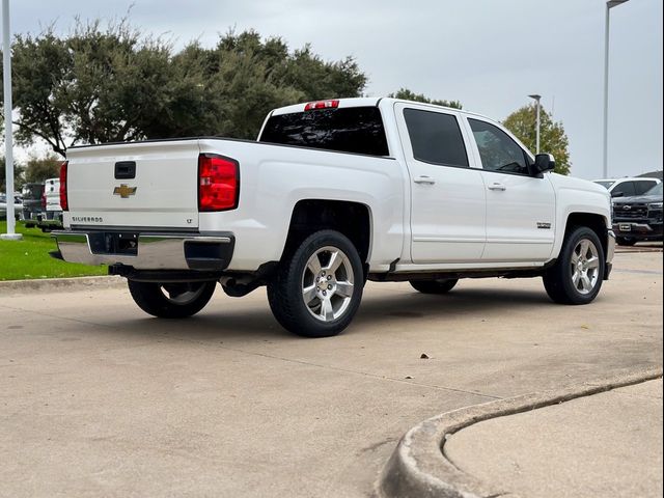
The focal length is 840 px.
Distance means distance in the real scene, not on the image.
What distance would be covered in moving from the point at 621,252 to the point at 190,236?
1584 centimetres

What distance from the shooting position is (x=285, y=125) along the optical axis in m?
8.77

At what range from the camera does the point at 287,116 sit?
8.75m

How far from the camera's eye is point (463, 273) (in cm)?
855

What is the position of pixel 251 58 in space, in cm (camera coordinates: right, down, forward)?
(-382, -905, 3988)

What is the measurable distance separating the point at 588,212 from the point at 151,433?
6835mm

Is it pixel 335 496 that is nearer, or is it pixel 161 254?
pixel 335 496

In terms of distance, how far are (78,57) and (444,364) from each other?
24.4 metres

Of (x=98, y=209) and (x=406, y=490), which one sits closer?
(x=406, y=490)

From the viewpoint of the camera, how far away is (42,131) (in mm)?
29281

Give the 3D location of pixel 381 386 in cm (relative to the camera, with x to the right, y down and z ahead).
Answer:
(31, 88, 534)

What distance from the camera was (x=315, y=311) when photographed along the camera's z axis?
7.21 meters

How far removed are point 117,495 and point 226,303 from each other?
260 inches

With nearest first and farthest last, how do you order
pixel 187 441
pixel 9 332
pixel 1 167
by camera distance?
pixel 187 441
pixel 9 332
pixel 1 167

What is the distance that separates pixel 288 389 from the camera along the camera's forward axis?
17.3 feet

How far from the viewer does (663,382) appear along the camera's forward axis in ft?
6.04

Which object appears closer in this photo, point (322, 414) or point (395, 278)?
point (322, 414)

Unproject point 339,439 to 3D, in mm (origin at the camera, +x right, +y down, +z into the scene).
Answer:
(39, 963, 4242)

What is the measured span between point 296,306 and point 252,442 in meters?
2.68

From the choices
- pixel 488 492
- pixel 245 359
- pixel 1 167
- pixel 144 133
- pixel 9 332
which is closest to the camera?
pixel 488 492

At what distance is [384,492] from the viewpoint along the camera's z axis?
350 cm

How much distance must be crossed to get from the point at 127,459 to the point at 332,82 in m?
44.3

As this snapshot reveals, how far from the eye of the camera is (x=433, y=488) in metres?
3.21
